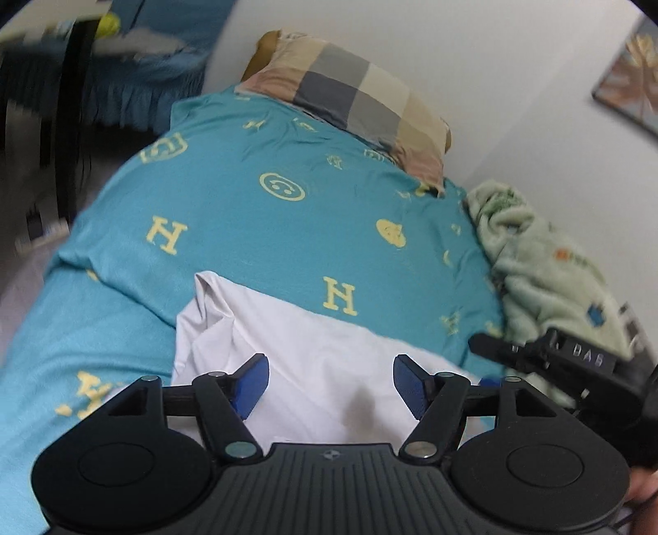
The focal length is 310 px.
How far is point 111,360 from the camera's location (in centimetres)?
17.4

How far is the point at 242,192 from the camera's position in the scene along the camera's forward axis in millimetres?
390

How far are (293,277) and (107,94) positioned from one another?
84.1 centimetres

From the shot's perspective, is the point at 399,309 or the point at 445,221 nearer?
the point at 399,309

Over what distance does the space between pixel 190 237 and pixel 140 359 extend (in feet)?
0.495

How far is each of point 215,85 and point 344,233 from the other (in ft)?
3.394

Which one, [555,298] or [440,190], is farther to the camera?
[440,190]

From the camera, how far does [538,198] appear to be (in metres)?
0.967

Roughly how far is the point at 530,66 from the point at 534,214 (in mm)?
860

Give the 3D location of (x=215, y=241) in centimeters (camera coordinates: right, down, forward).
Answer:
(-12.5, -5.0, 31.1)

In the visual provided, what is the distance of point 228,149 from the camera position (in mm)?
444

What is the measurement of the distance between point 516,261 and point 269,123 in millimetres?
628

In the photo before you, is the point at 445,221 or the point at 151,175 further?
the point at 445,221

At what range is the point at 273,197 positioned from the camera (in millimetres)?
419

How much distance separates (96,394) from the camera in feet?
0.508

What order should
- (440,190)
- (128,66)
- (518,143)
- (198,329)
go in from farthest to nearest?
1. (518,143)
2. (440,190)
3. (128,66)
4. (198,329)

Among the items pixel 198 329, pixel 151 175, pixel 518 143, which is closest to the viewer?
pixel 198 329

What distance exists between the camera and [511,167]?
1121mm

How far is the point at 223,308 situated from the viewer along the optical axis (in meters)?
0.212

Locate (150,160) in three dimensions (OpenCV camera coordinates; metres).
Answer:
(-0.258, -0.181, 0.354)

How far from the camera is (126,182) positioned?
0.315 meters

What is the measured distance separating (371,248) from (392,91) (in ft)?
2.467

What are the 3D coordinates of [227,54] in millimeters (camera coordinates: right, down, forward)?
(-409, -914, 887)
